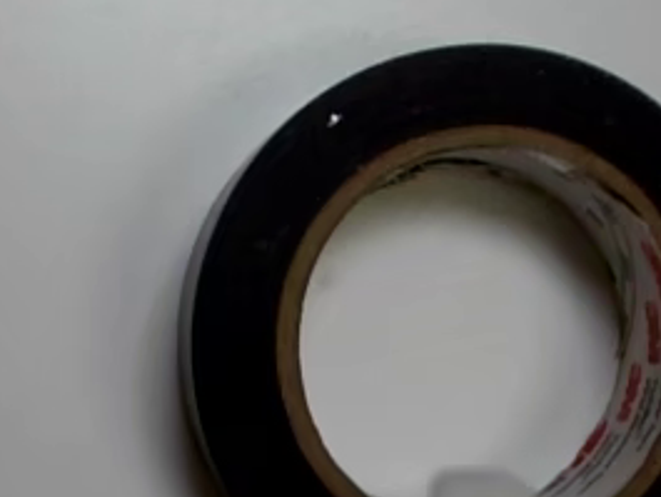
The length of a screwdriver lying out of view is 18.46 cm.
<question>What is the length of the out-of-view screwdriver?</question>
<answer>18.46 cm</answer>
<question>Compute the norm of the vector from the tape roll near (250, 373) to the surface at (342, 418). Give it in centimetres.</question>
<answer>2.8</answer>
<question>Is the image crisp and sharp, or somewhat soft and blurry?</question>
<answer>The image is somewhat soft and blurry.</answer>
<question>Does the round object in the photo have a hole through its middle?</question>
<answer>Yes, there is a large open hole through its middle.</answer>
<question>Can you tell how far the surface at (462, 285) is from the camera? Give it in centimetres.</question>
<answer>13.1</answer>
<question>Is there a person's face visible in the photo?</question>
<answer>No, there is no face in the photo.</answer>
